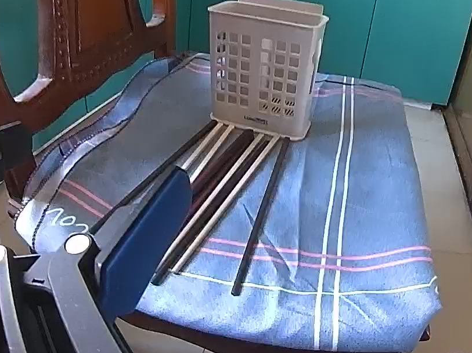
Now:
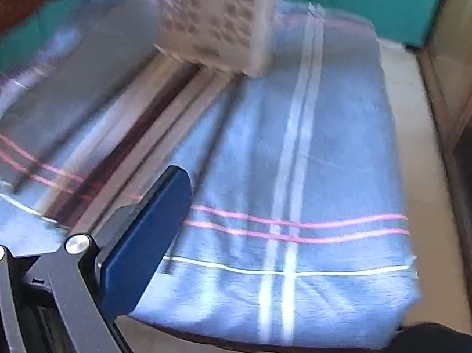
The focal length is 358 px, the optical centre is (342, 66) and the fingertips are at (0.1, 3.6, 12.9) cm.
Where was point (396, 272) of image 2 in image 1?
[421, 289]
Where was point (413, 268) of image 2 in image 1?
[434, 284]
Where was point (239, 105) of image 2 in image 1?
[287, 165]
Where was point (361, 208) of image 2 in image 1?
[392, 243]
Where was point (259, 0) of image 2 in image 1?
[301, 77]
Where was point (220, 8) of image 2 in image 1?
[267, 84]
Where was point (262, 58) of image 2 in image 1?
[303, 124]
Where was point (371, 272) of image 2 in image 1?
[401, 290]
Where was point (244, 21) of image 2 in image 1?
[289, 95]
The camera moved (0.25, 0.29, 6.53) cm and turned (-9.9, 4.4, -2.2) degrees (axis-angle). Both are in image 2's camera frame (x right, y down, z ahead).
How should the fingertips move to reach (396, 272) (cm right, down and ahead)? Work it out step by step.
In image 1: (421, 289)
Lens distortion: too large to triangulate
Depth by eye ≈ 18.6 cm
Right of the camera ≈ 3.2 cm
Down from the camera ≈ 12.4 cm
From the fingertips = (right, down, depth) - fingertips = (3.2, 12.4, 18.6) - (0.1, 3.6, 12.9) = (3.1, 8.8, 5.7) cm
If I closed now, would that point be between the fingertips? no
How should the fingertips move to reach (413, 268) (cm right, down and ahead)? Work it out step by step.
In image 1: (434, 284)
Lens distortion: too large to triangulate
Depth by eye ≈ 18.8 cm
Right of the camera ≈ 4.3 cm
Down from the camera ≈ 12.2 cm
From the fingertips = (right, down, depth) - fingertips = (4.3, 12.2, 18.8) - (0.1, 3.6, 12.9) = (4.2, 8.6, 5.9) cm
If I closed now, would that point be between the fingertips? no
